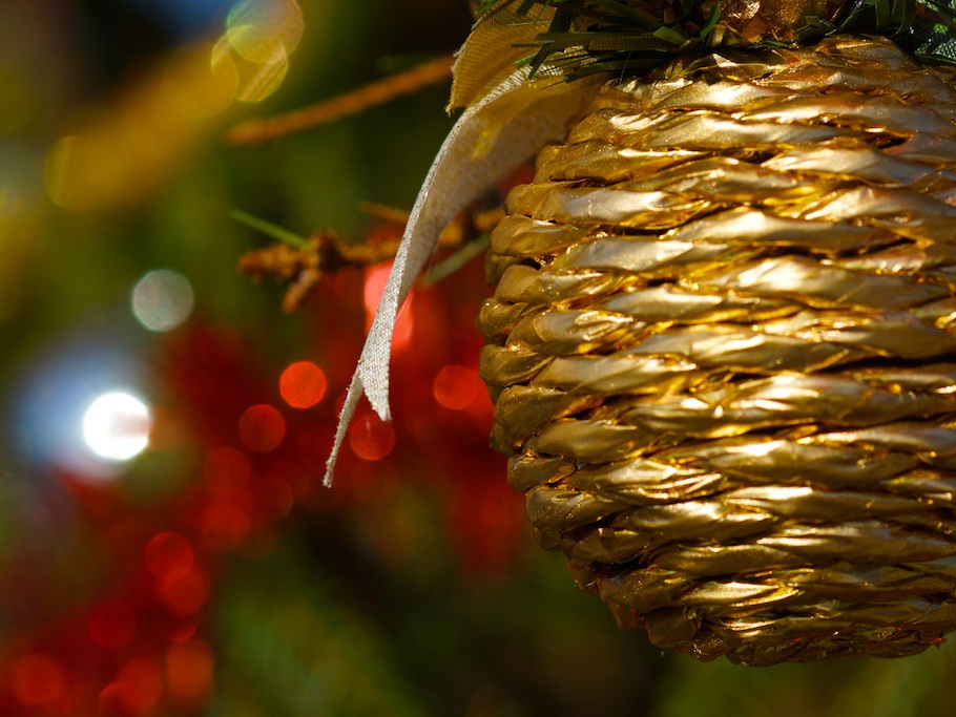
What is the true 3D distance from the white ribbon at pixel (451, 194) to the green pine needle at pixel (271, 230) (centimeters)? roughly 3.0 centimeters
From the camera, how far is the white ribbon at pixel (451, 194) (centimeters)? roughly 15.0 centimeters
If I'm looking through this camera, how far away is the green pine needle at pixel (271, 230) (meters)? roughly 0.169 meters
